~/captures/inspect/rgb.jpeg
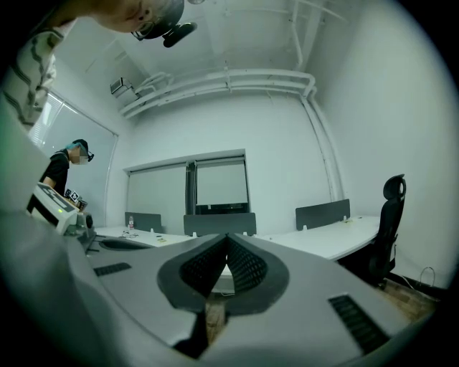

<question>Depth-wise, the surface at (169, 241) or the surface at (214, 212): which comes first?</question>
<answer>the surface at (169, 241)</answer>
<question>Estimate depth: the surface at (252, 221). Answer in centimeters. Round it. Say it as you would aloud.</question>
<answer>one hundred five centimetres</answer>
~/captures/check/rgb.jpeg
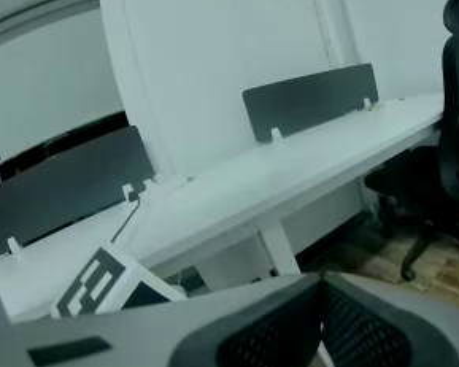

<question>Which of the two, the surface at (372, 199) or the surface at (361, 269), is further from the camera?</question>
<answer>the surface at (372, 199)</answer>
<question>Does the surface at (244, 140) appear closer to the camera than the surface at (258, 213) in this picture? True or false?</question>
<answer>false</answer>
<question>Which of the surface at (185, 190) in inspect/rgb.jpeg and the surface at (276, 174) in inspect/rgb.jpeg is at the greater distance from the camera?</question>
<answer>the surface at (185, 190) in inspect/rgb.jpeg</answer>
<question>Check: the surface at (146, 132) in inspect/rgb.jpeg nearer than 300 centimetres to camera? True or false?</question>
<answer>true</answer>
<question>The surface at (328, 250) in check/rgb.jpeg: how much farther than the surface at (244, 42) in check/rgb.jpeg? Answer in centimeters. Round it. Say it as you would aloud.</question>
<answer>thirty-two centimetres</answer>
